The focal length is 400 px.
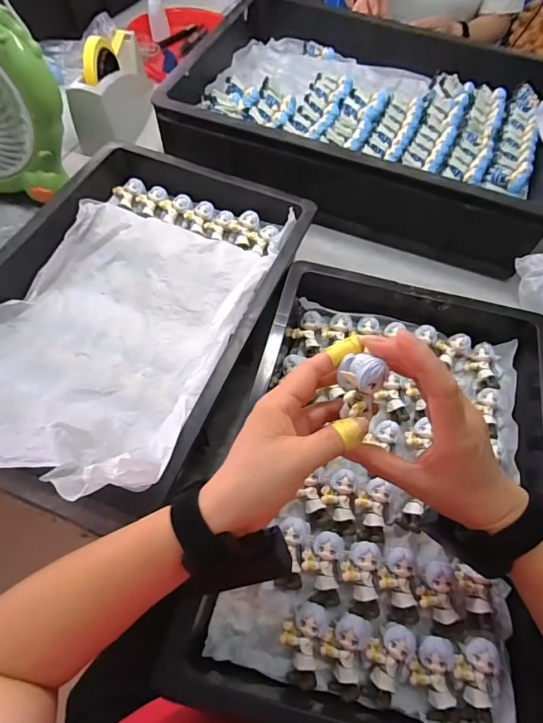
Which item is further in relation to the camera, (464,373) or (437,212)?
(437,212)

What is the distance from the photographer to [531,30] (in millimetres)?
1617

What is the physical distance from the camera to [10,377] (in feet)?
1.427

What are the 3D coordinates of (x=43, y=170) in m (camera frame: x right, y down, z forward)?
(-0.323, -0.262, 0.613)

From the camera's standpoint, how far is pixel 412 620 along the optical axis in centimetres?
32.7

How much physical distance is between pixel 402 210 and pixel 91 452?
520 mm

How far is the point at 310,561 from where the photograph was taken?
1.142ft

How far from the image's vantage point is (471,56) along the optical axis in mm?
784

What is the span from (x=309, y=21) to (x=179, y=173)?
0.433 metres

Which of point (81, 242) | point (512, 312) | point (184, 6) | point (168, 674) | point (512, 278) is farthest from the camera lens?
point (184, 6)

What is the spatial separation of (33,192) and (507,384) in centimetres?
71.4

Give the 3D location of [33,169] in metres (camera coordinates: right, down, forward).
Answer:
(-0.336, -0.263, 0.612)

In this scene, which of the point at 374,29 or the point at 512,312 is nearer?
the point at 512,312

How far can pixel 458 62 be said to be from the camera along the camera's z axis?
2.559ft

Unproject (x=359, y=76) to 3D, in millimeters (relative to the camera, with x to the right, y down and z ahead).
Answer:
(156, -496, 765)

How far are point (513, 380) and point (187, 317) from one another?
0.394 metres

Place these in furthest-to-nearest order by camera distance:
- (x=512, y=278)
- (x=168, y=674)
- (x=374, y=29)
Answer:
(x=374, y=29) → (x=512, y=278) → (x=168, y=674)

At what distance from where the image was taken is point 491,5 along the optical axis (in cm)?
97.3

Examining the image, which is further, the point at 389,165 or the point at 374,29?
the point at 374,29

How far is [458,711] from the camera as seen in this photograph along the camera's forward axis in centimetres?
29.4

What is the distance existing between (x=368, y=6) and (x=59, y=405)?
98.3 cm

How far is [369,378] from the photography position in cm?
26.0

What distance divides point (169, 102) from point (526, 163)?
1.739 ft
